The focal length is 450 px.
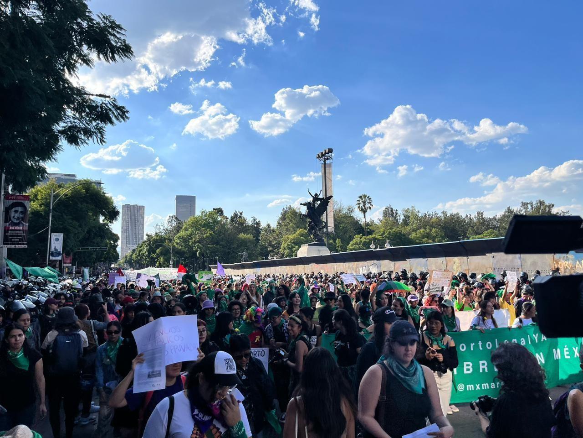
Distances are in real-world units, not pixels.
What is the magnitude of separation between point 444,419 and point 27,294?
17.0 meters

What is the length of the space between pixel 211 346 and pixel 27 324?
2.48m

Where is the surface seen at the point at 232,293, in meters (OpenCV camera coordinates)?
(-1.72, 2.18, 13.18)

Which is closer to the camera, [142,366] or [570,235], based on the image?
[570,235]

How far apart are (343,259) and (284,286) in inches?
956

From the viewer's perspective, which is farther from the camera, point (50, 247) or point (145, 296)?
point (50, 247)

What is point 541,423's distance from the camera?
2.76 meters

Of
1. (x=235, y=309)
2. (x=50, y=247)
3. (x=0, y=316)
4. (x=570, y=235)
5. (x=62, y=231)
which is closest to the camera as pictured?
(x=570, y=235)

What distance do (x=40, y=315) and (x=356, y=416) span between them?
7600mm

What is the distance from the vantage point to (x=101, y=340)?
7.90m

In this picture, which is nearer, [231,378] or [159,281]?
[231,378]

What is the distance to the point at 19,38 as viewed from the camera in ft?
40.3

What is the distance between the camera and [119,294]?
43.5 feet

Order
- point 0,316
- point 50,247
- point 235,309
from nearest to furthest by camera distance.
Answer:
point 0,316 → point 235,309 → point 50,247

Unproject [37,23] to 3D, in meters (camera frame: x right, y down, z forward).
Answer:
(-7.35, -5.64, 12.96)

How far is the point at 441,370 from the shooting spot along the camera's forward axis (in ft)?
18.3

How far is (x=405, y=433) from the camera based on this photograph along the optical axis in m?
3.05

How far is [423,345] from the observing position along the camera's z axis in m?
5.50

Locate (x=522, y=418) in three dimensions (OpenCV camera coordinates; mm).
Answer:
(1431, 1236, 2781)

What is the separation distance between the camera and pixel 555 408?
2.91 m

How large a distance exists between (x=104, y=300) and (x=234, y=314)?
6456mm

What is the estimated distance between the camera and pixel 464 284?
1212cm

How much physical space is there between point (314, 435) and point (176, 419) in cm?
84
